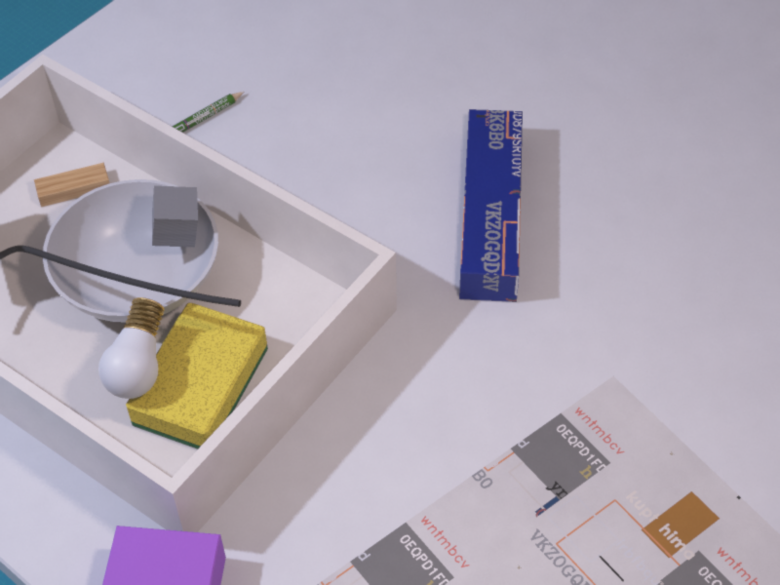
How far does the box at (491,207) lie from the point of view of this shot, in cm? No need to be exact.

around 119 centimeters

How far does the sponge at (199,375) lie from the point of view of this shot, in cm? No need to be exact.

around 110 centimeters

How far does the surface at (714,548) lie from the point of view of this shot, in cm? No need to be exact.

around 104 centimeters

